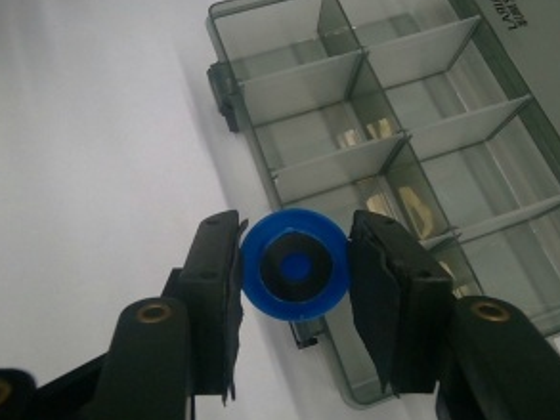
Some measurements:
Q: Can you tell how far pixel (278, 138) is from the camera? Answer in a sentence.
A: It's about 0.231 meters away.
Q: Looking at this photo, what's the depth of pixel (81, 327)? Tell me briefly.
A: Estimated at 0.194 meters.
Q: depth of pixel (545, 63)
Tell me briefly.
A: Around 0.240 meters.
